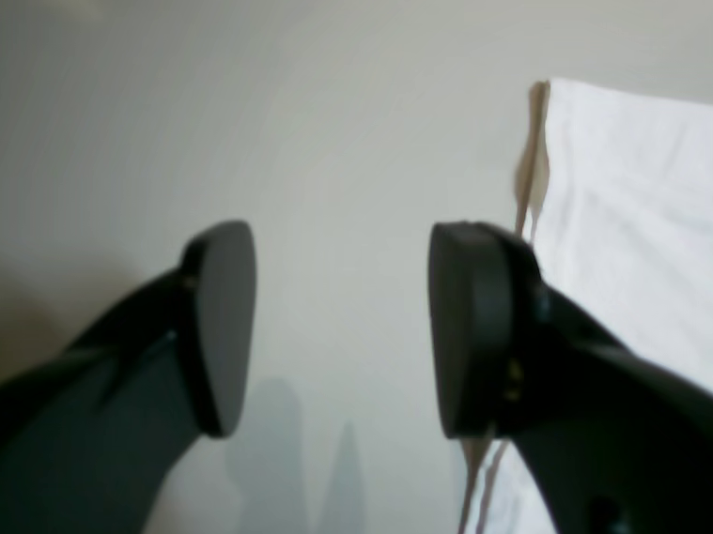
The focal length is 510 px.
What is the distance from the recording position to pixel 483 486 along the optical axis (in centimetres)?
20.6

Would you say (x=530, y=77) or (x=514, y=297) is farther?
(x=530, y=77)

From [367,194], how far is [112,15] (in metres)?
0.180

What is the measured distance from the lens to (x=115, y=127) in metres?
0.267

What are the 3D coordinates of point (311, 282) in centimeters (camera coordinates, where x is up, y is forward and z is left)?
(-0.7, 24.0, 2.1)

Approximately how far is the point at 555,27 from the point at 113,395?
0.287 meters

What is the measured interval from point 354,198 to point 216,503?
0.493ft

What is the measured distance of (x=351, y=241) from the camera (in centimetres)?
24.5

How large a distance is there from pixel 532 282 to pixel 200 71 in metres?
0.245

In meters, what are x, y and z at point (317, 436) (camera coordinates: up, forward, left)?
(-0.073, 0.217, 0.017)

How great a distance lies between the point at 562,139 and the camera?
0.833ft

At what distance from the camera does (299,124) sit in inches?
10.41

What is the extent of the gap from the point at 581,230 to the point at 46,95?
284mm

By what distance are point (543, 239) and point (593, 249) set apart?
2.3 centimetres

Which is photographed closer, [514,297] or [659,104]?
[514,297]

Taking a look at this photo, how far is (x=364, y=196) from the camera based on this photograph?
252 millimetres

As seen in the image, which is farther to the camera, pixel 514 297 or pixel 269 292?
pixel 269 292

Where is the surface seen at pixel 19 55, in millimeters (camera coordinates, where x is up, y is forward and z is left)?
(117, 282, 186)

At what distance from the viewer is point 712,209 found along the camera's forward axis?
0.786 feet

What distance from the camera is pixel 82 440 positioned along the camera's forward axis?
0.065 metres

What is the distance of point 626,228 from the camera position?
23.9 centimetres
